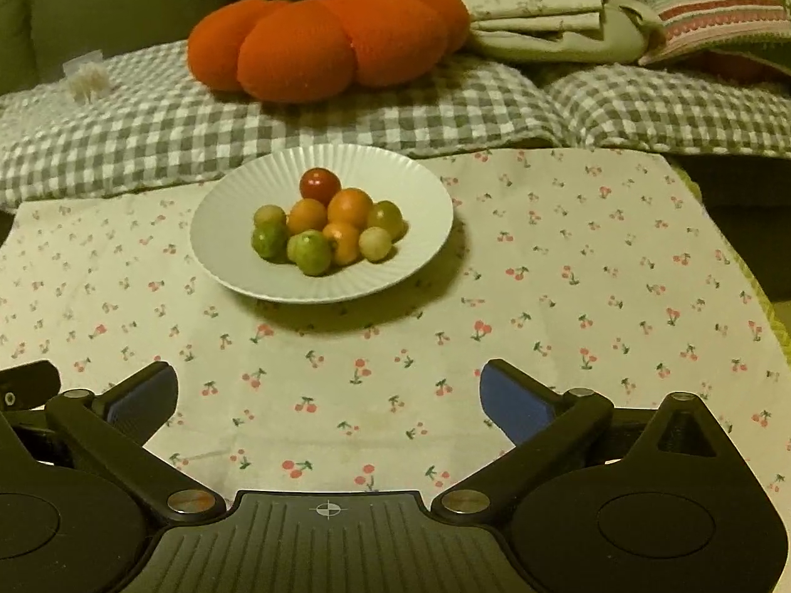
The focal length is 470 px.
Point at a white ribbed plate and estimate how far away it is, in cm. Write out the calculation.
Position in the image: (222, 219)
Edge pixels: (192, 223), (451, 223)
Size in pixels = 451 - 192 = 259 px
True size ≈ 21.2 cm
Depth = focal length · true size / size in pixels = 470 · 21.2 / 259 = 38.5 cm
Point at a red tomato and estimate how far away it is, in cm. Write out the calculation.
Position in the image: (320, 183)
Edge pixels: (300, 178), (338, 191)
Size in pixels = √((338 - 300)² + (191 - 178)²) = 40 px
True size ≈ 3.5 cm
Depth = focal length · true size / size in pixels = 470 · 3.5 / 40 = 41.1 cm
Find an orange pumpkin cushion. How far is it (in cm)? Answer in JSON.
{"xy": [376, 32], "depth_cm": 45.7}
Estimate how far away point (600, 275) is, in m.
0.33
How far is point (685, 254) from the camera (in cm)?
31.8
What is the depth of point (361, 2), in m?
0.47
